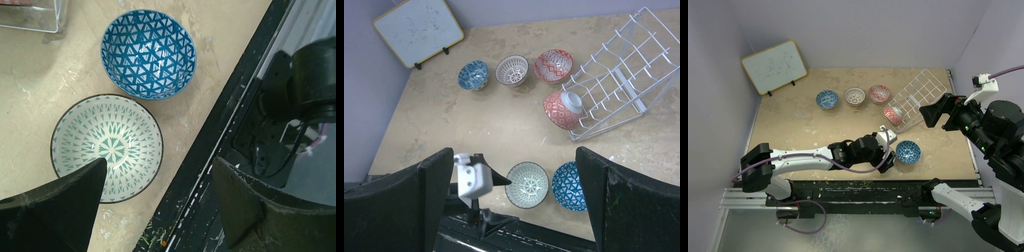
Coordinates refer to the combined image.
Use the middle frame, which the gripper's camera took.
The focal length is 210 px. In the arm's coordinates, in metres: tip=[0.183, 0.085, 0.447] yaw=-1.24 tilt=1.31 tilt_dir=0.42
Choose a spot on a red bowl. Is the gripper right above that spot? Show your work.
Red bowl: at (562, 110)
Where the gripper would land: (571, 195)
Gap right in the picture: about 0.009 m, ignoring height (the point only appears left of the landing spot because of the viewpoint)
Gap up in the picture: about 0.195 m
Picture right, in the arm's axes = (cos(yaw), sin(yaw)) = (cos(-1.24), sin(-1.24)) = (0.325, -0.946)
Picture up, in the arm's axes = (-sin(yaw), cos(yaw)) = (0.946, 0.325)
Move = gap right * picture right + gap up * picture up = 0.009 * (0.325, -0.946) + 0.195 * (0.946, 0.325) = (0.187, 0.055) m
Target = tip + move = (0.183, 0.085) + (0.187, 0.055) = (0.370, 0.140) m
Distance to move = sqrt(0.187^2 + 0.055^2) = 0.195 m
Lined up (within 0.02 m)? 0.195 >= 0.02, so no
